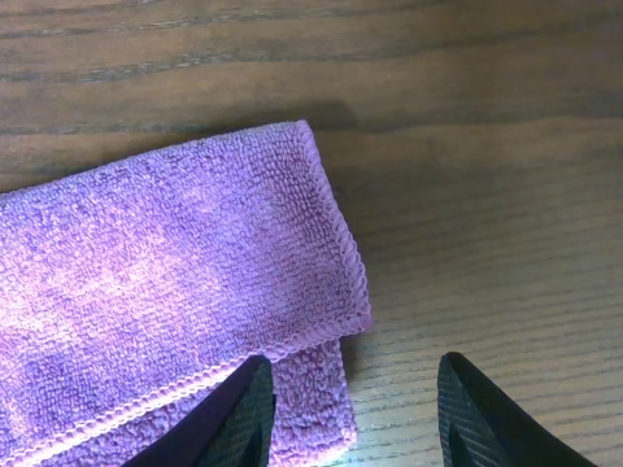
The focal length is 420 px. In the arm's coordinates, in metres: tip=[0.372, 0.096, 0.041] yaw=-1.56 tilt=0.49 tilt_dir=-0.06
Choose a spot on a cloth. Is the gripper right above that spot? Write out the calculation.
Cloth: pixel (153, 267)
Going straight down, the gripper lands at: (346, 349)
Error right in the picture ≈ -0.060 m
Error up in the picture ≈ 0.026 m
Picture right, in the arm's axes = (cos(yaw), sin(yaw)) = (cos(-1.56), sin(-1.56)) = (0.011, -1.000)
Picture up, in the arm's axes = (-sin(yaw), cos(yaw)) = (1.000, 0.011)
Move = error right * picture right + error up * picture up = -0.060 * (0.011, -1.000) + 0.026 * (1.000, 0.011) = (0.025, 0.060) m
New position = tip + move = (0.372, 0.096) + (0.025, 0.060) = (0.397, 0.156) m
Length of the move = sqrt(0.025^2 + 0.060^2) = 0.065 m
Lined up (within 0.02 m)? 0.065 >= 0.02, so no
